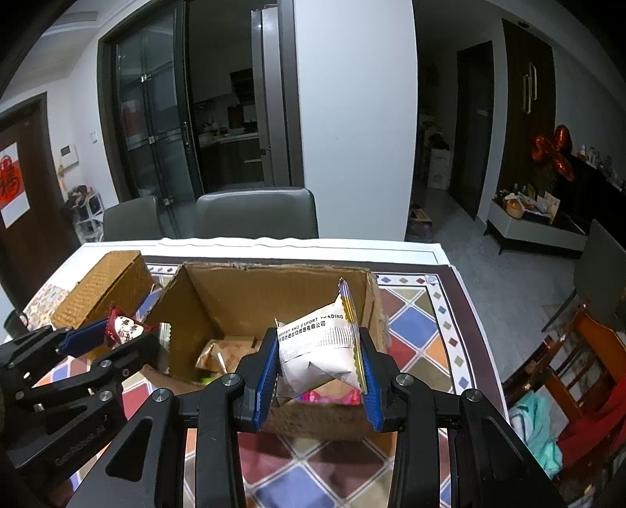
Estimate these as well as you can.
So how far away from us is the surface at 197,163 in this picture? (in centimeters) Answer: 132cm
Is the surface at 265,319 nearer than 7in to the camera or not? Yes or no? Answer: no
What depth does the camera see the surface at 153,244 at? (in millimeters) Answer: 640mm
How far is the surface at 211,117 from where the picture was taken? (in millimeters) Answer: 2940mm
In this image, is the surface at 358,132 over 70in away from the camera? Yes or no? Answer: no
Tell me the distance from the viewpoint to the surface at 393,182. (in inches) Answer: 47in
